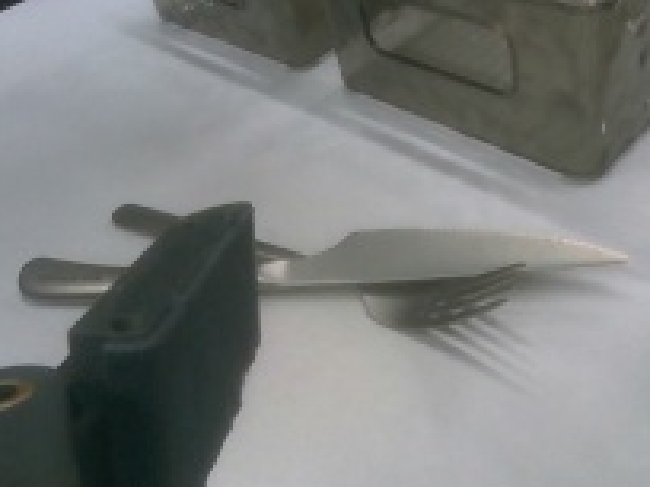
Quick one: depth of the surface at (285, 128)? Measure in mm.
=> Close to 343 mm.
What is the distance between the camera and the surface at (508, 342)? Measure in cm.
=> I'd estimate 22 cm.
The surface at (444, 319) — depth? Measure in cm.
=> Estimated at 24 cm.
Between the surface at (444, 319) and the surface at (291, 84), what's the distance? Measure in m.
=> Roughly 0.19 m in a straight line.
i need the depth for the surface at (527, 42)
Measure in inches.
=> Somewhere near 9 in.
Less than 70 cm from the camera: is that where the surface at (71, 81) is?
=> Yep.
